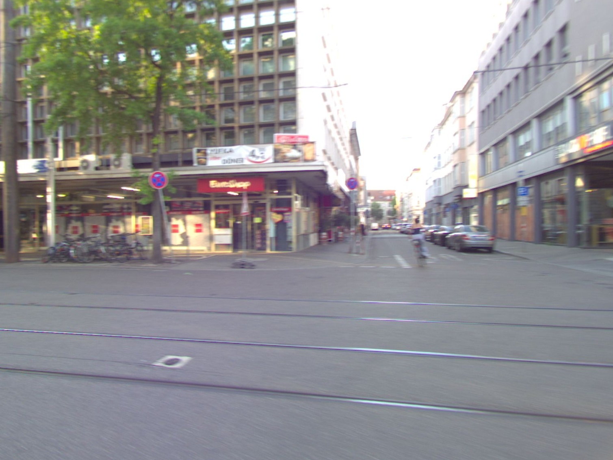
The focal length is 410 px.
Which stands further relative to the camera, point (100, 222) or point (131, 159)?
point (100, 222)

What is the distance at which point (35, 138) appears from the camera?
783 inches

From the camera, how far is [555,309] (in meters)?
7.25

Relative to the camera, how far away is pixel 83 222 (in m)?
20.0

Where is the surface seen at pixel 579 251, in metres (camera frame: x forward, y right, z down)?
(18.89, 11.93, 0.93)

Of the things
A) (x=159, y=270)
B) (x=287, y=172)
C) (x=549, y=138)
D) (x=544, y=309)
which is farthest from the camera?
(x=549, y=138)

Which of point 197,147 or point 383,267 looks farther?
point 197,147

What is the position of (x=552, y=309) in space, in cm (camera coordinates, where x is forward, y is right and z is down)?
(732, 418, 131)

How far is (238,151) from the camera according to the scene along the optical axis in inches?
653

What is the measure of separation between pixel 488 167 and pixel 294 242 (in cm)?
2395

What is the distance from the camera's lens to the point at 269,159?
16462 mm

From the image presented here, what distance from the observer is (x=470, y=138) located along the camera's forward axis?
41.5 metres

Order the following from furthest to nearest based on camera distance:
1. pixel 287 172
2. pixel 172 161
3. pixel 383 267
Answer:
pixel 172 161
pixel 287 172
pixel 383 267

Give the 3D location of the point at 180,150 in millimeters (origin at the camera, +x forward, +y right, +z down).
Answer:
(16905, -5383, -3300)

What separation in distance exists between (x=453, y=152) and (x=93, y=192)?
3712cm

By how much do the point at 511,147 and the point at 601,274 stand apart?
18783mm

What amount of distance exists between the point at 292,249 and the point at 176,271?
6.69m

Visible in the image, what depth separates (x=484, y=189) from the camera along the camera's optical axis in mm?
35398

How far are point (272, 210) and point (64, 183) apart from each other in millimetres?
9935

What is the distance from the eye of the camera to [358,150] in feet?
200

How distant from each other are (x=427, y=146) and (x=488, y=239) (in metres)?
51.9

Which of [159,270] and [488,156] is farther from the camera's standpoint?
[488,156]

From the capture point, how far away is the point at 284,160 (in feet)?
54.0
